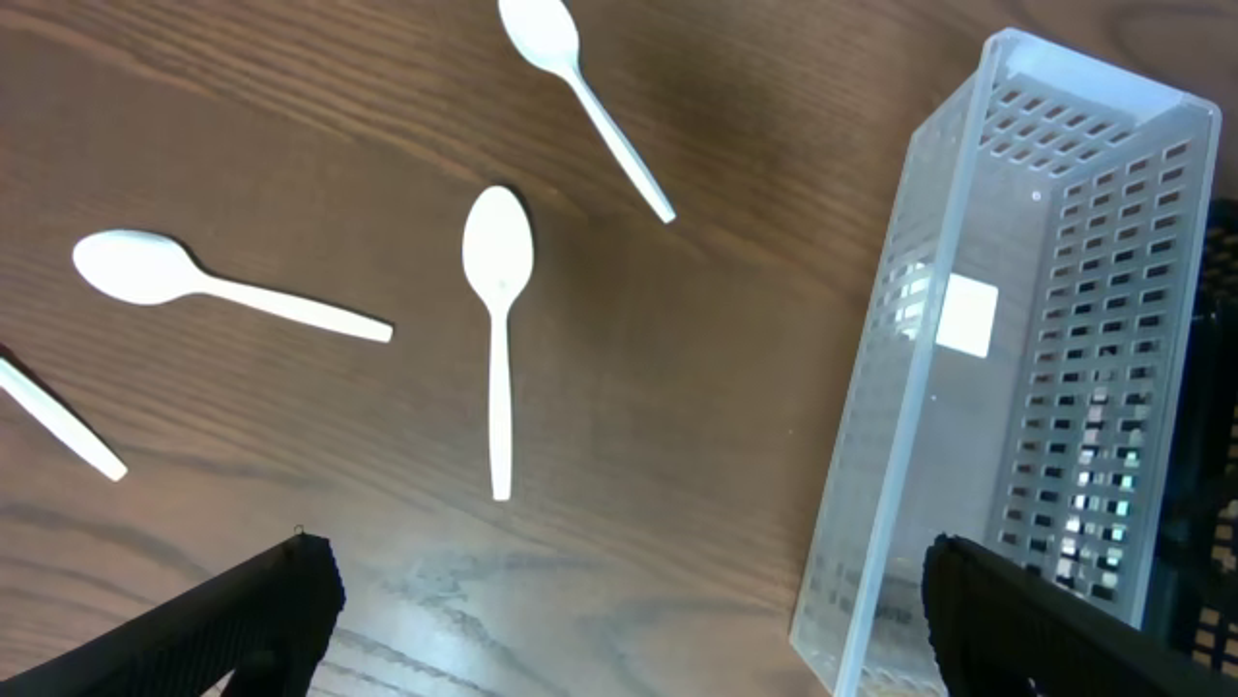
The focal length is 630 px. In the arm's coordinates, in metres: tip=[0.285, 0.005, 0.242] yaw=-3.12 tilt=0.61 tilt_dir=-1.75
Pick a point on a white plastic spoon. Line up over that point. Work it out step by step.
White plastic spoon: at (45, 407)
Spot straight below the gripper: (558, 473)
Gap right in the picture ≈ -0.258 m
Gap up in the picture ≈ 0.032 m
Picture right, in the arm's axes = (cos(yaw), sin(yaw)) = (cos(-3.12), sin(-3.12)) = (-1.000, -0.022)
Picture up, in the arm's axes = (-sin(yaw), cos(yaw)) = (0.022, -1.000)
Move = gap right × picture right + gap up × picture up = -0.258 × (-1.000, -0.022) + 0.032 × (0.022, -1.000) = (0.259, -0.026) m
New position = tip + move = (0.285, 0.005) + (0.259, -0.026) = (0.544, -0.021) m
Distance to move = √(0.259² + (-0.026)²) = 0.260 m
Lined up already (within 0.02 m)? 0.260 ≥ 0.02, so no
